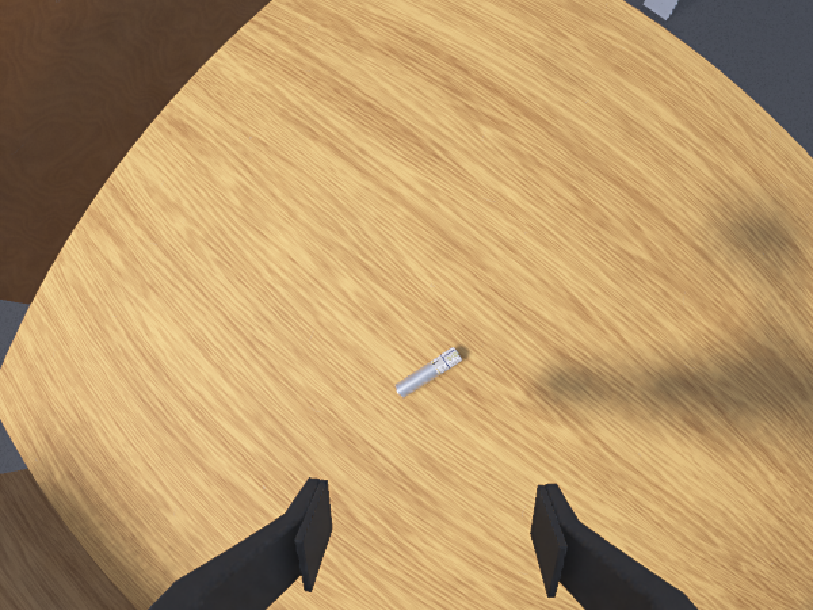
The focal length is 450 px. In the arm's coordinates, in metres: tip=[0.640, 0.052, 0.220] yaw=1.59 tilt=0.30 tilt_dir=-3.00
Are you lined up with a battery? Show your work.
Battery: pixel (428, 373)
Going straight down, the gripper lands at: (442, 434)
Error right in the image ≈ -0.009 m
Error up in the image ≈ 0.039 m
Image right, in the arm's axes = (cos(yaw), sin(yaw)) = (cos(1.59), sin(1.59)) = (-0.019, 1.000)
Image up, in the arm's axes = (-sin(yaw), cos(yaw)) = (-1.000, -0.019)
Move = error right × image right + error up × image up = -0.009 × (-0.019, 1.000) + 0.039 × (-1.000, -0.019) = (-0.039, -0.010) m
Target = tip + move = (0.640, 0.052) + (-0.039, -0.010) = (0.601, 0.042) m
Distance to move = √((-0.039)² + (-0.010)²) = 0.040 m
Lined up (within 0.02 m)? 0.040 ≥ 0.02, so no
